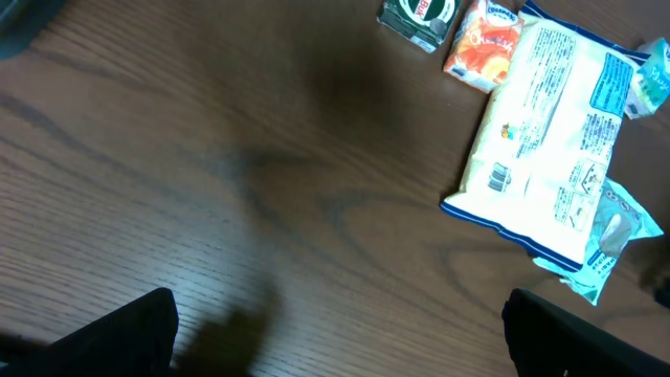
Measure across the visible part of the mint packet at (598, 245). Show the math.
Physical size ~ 10.9 cm
Edge pixels: (565, 283), (637, 203)
Size in the image = sqrt((637 - 565)**2 + (283 - 203)**2) = 108 px
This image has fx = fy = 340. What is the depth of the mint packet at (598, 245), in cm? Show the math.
Distance = focal length * physical size / size in the image = 340 * 10.9 / 108 = 34.3 cm
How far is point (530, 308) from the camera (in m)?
0.08
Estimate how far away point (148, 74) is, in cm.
26.7
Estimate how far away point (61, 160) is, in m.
0.25
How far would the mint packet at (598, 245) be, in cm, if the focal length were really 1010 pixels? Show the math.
Distance = focal length * physical size / size in the image = 1010 * 10.9 / 108 = 101.9 cm
